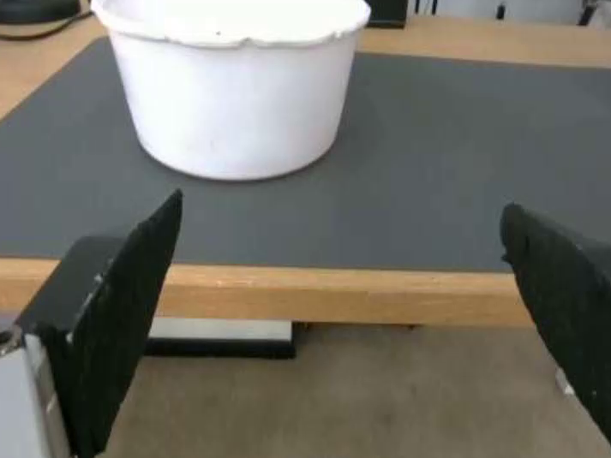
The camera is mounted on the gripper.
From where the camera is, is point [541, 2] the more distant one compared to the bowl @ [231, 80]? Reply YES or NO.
YES

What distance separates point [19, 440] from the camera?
2.4 inches

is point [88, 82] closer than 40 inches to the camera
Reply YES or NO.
YES

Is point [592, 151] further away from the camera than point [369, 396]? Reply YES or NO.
NO

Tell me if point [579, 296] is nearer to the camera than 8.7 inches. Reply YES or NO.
YES

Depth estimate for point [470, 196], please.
13.4 inches

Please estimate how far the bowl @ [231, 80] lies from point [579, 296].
9.3 inches

